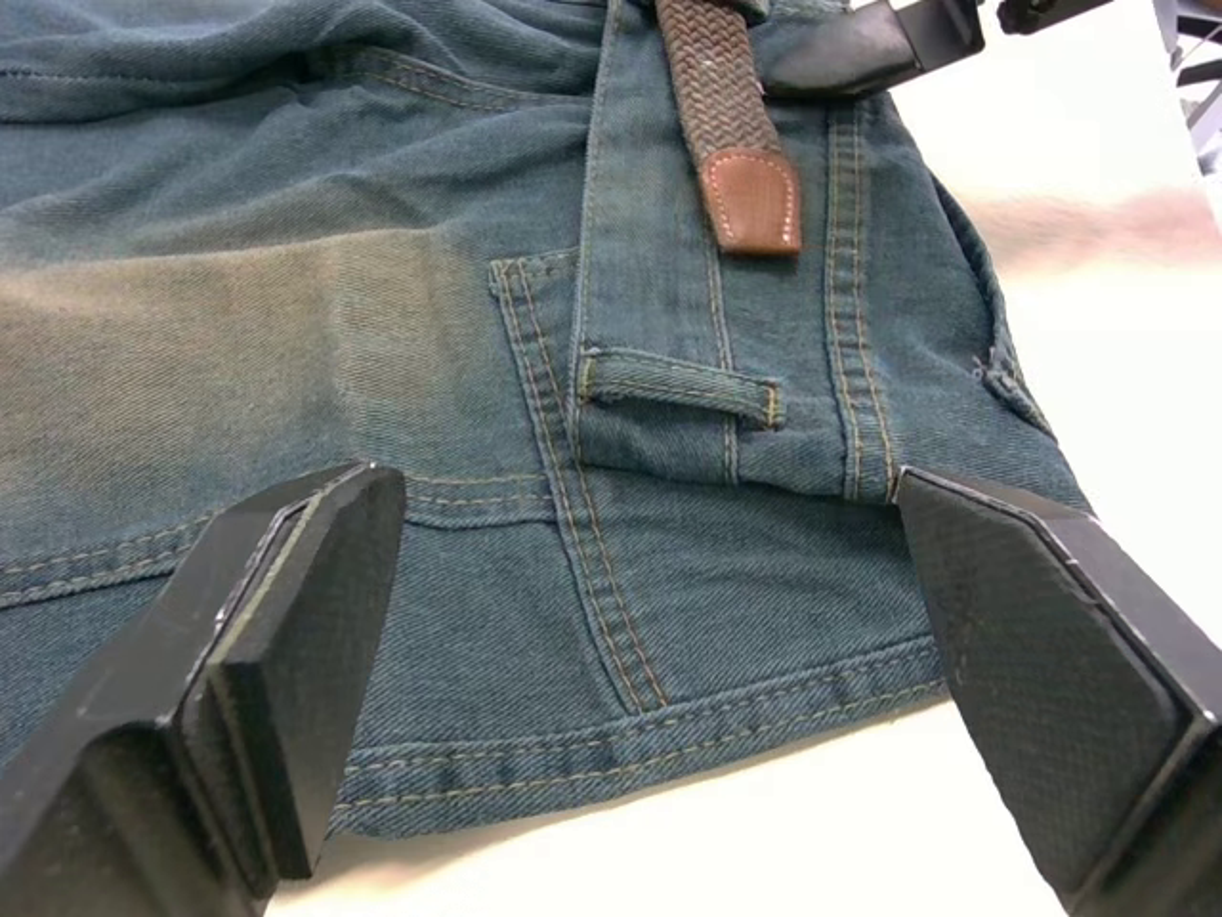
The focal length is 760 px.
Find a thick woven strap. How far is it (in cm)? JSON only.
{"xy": [749, 180], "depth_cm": 24.8}
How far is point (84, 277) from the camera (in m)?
0.238
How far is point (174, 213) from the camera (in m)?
0.263
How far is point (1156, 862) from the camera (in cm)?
6.0
